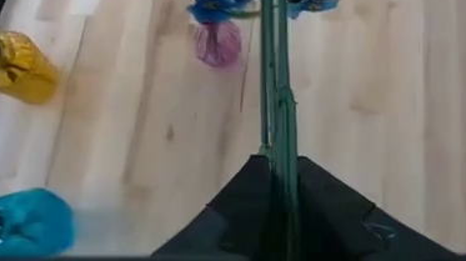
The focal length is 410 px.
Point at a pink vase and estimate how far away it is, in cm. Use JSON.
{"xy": [218, 36], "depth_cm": 46.7}
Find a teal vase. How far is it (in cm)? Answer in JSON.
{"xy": [34, 234], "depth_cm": 39.0}
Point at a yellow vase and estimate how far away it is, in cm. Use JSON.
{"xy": [18, 73], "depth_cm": 46.4}
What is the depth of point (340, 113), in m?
0.497
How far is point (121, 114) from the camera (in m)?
0.510
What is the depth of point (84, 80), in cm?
52.8
